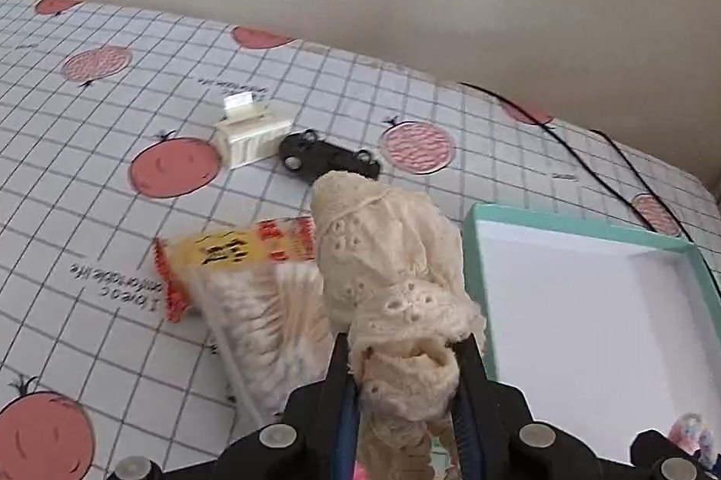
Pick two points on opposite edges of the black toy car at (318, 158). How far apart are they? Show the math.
Actual span ≈ 7.4 cm
Edges: (279, 144), (374, 179)
Apparent span = sqrt((374 - 279)^2 + (179 - 144)^2) = 101 px
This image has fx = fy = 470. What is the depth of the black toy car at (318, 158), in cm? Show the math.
Distance from the camera = focal length * actual span / apparent span = 470 * 7.4 / 101 = 34.4 cm
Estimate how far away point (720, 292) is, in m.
0.39
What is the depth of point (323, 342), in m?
0.21
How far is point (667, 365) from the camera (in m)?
0.32
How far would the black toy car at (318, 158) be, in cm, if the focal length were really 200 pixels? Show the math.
Distance from the camera = focal length * actual span / apparent span = 200 * 7.4 / 101 = 14.7 cm
